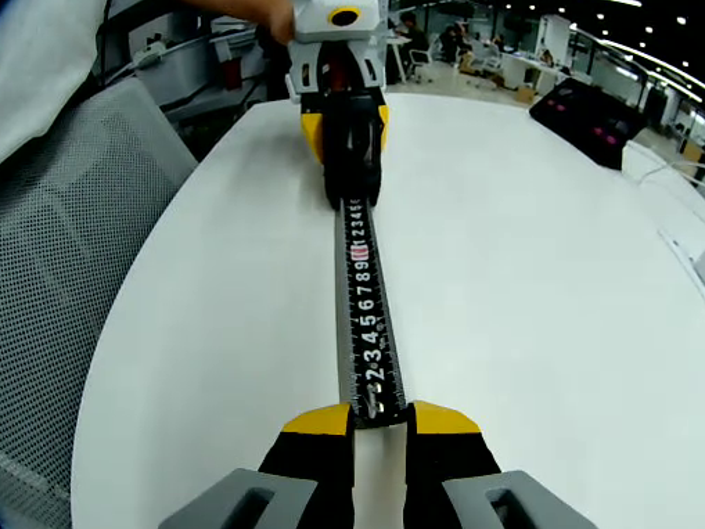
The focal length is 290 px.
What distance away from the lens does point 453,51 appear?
3967mm

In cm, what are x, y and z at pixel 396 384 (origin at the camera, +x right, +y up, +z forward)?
(1.9, -5.3, 12.1)

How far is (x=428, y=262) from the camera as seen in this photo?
19.9 cm

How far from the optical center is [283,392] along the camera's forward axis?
0.139 metres

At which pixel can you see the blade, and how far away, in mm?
(367, 321), 149 mm

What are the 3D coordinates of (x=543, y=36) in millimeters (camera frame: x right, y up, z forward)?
(3176, 3962, 3080)

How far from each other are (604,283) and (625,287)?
0.084ft

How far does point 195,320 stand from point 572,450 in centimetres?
23.4

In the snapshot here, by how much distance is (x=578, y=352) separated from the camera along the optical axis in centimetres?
13.6

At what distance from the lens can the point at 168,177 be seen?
30.5 cm

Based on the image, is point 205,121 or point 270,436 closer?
point 270,436

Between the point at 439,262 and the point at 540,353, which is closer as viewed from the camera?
the point at 540,353

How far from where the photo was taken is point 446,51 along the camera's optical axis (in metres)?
4.049

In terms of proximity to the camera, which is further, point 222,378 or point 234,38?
point 234,38

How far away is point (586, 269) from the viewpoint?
0.601 ft

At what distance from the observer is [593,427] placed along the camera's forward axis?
101mm

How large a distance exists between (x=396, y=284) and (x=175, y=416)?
15.8 centimetres

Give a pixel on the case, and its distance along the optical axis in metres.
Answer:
[351,146], 0.212 metres
